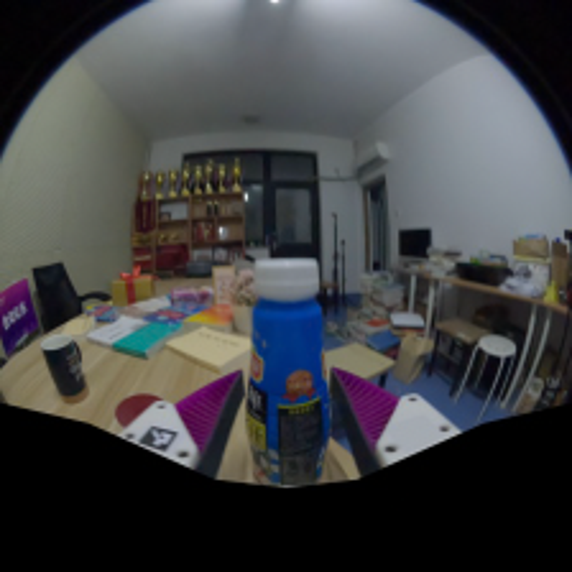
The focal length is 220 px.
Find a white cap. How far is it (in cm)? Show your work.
Pixel: (277, 279)
Edges: (256, 279), (317, 279)
Apparent size = 317 - 256 = 61 px
Physical size ≈ 3.1 cm
Distance = focal length · physical size / apparent size = 220 · 3.1 / 61 = 11.2 cm
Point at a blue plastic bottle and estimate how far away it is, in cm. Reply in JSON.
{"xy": [289, 397], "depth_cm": 10.2}
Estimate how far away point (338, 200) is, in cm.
367.9
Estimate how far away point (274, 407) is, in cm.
10.2
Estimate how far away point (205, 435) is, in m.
0.073
